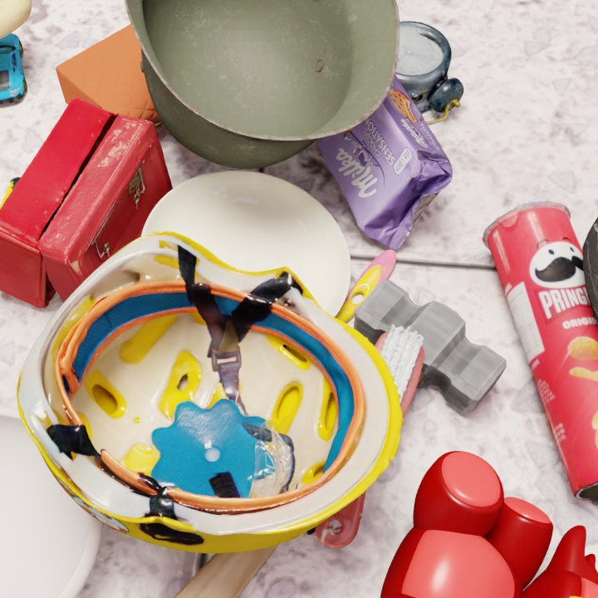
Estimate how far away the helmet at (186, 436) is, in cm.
52.6
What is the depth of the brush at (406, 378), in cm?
55.0
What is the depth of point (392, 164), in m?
0.68
